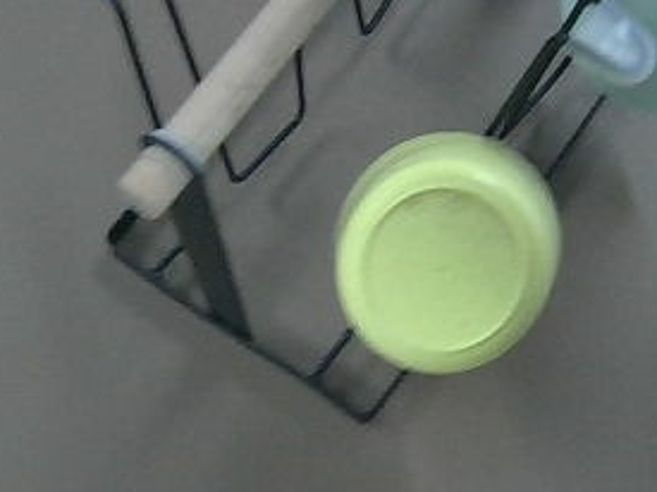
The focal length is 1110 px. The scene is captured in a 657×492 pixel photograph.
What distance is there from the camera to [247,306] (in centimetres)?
45.4

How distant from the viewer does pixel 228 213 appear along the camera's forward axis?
468 mm

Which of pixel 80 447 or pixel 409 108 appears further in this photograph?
pixel 409 108

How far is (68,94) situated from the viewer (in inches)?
19.20

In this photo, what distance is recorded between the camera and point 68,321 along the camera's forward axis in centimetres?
45.4

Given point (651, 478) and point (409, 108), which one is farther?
point (409, 108)

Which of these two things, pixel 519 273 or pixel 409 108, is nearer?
pixel 519 273

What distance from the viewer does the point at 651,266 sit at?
46.1 cm

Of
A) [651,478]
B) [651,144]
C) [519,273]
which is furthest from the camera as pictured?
[651,144]

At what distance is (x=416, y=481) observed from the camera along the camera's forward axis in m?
0.43

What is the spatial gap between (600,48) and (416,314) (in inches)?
3.73

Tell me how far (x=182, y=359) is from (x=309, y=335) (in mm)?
52

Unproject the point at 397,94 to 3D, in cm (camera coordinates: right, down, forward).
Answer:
(3.0, -6.6, 48.7)

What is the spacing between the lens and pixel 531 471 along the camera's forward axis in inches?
17.05

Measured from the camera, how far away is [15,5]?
50.3 cm

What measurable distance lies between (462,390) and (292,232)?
0.10 m

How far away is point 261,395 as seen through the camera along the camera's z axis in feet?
1.45

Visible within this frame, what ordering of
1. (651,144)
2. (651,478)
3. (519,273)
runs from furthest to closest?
(651,144), (651,478), (519,273)

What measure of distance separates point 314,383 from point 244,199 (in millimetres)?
86

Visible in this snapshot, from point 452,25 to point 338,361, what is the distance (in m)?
0.16

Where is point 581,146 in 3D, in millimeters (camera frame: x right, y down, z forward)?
(109, -43, 479)

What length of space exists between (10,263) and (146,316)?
6.2cm

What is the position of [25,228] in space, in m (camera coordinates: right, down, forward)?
(-0.127, -0.007, 0.467)
